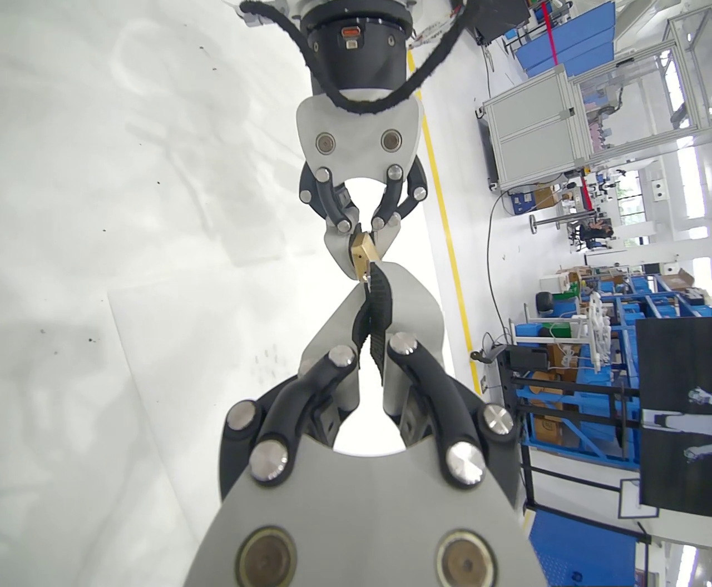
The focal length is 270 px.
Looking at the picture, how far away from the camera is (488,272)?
2.62 meters

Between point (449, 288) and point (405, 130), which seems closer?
point (405, 130)

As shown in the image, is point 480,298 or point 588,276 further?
point 588,276

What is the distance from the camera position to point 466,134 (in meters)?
2.65

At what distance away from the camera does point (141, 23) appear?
21.4 centimetres

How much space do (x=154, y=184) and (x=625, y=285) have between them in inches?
265.41

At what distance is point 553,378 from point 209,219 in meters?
3.08

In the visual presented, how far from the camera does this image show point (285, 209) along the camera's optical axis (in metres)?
0.31

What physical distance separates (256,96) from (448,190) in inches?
85.55

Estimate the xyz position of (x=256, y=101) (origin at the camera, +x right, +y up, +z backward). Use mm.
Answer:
(-121, 205, -293)

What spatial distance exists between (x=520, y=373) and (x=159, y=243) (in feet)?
8.57

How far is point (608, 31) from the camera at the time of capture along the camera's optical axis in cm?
475.9

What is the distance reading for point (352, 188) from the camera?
1.279 feet

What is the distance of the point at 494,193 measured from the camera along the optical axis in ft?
9.93

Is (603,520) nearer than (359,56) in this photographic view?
No

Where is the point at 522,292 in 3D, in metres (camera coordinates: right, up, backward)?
(2.022, -0.142, -3.324)

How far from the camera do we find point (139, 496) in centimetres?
18.8
